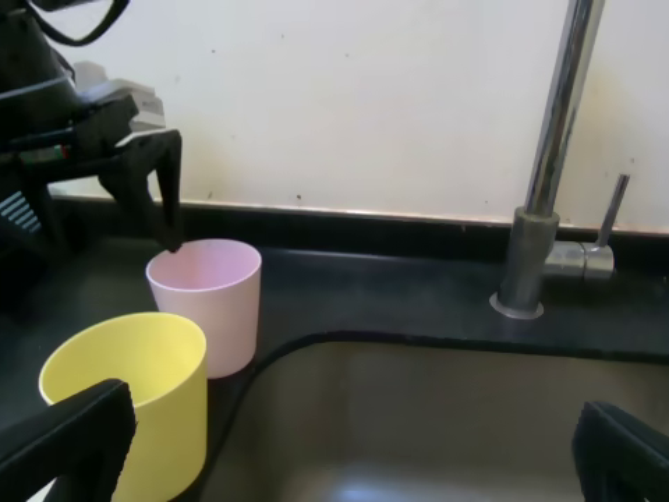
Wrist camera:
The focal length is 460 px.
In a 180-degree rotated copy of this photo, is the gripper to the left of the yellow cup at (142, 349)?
Yes.
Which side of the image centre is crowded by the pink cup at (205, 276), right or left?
Left.
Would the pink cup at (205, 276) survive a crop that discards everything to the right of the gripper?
Yes.
